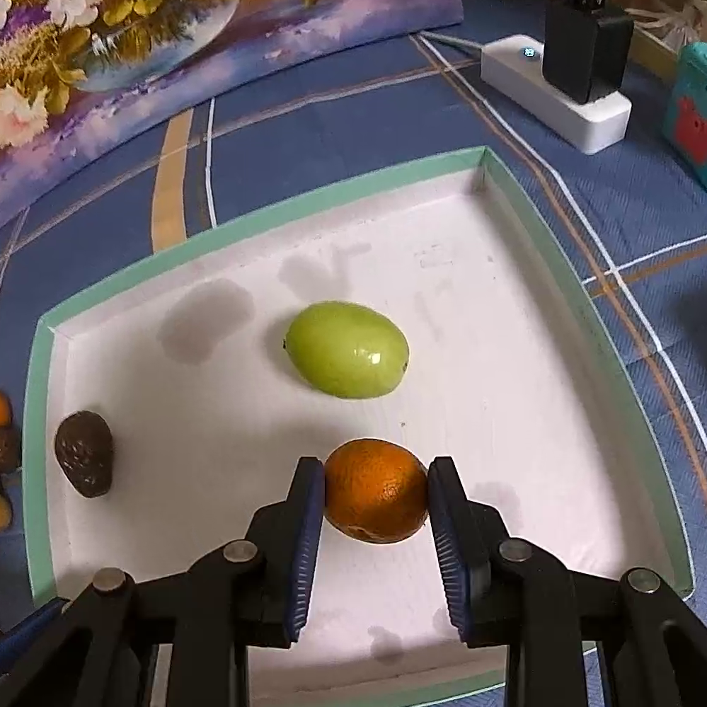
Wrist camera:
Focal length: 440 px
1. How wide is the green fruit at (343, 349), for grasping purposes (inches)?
roughly 1.9 inches
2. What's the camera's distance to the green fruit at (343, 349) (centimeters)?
Maybe 16.0 centimeters.
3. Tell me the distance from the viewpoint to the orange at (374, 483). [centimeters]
Approximately 11.1 centimeters.
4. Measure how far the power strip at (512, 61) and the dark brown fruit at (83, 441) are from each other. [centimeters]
Just about 34.5 centimeters.
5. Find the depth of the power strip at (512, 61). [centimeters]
Depth: 23.6 centimeters.
